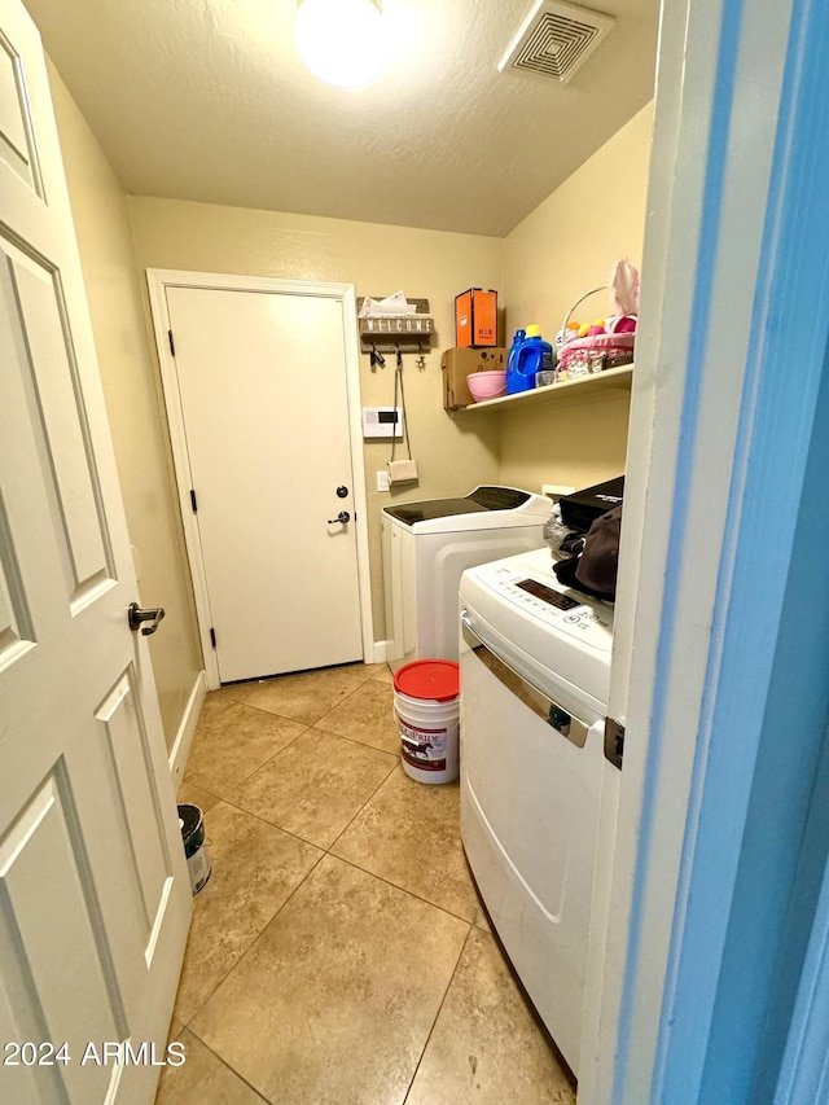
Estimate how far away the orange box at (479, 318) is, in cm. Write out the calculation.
Edge pixels: (476, 288), (476, 348)
Physical span: about 32.3 cm
Apparent span = 348 - 288 = 60 px
Focal length: about 430 px
Depth = focal length * physical span / apparent span = 430 * 32.3 / 60 = 231.5 cm
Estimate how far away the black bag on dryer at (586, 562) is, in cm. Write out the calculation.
Edge pixels: (617, 506), (609, 602)
Physical span: about 18.5 cm
Apparent span = sqrt((617 - 609)^2 + (602 - 506)^2) = 96 px
Depth = focal length * physical span / apparent span = 430 * 18.5 / 96 = 82.9 cm
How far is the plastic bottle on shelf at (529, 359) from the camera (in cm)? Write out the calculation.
Edge pixels: (529, 325), (529, 390)
Physical span: about 30.3 cm
Apparent span = 390 - 325 = 65 px
Depth = focal length * physical span / apparent span = 430 * 30.3 / 65 = 200.4 cm
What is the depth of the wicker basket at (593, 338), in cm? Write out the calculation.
Edge pixels: (600, 287), (599, 373)
Physical span: about 29.5 cm
Apparent span = sqrt((600 - 599)^2 + (373 - 287)^2) = 86 px
Depth = focal length * physical span / apparent span = 430 * 29.5 / 86 = 147.5 cm
